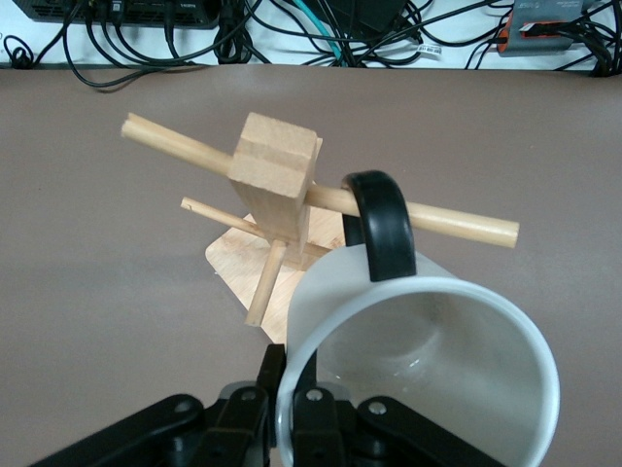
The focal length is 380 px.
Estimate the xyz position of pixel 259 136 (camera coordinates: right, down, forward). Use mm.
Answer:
(-19, -36, 133)

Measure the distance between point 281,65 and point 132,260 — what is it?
0.318 meters

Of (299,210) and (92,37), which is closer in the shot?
(299,210)

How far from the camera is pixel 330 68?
0.512 m

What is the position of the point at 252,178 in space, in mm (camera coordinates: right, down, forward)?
(-22, -21, 135)

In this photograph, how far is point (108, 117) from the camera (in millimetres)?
488

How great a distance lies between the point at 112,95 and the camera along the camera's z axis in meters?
0.494

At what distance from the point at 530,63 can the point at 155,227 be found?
56.2 centimetres

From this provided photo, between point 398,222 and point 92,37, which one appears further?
point 92,37

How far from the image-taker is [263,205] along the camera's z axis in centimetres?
16.1

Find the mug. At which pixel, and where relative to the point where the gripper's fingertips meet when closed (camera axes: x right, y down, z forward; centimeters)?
[428,361], offset (6.9, 0.2, 3.0)

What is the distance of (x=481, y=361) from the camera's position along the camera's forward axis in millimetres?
166

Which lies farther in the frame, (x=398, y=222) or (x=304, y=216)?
(x=304, y=216)

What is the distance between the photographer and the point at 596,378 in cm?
44.7

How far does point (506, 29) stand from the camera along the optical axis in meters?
0.515

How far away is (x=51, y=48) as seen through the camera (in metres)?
0.505

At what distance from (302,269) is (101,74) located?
374mm

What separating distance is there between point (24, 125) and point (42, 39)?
128mm
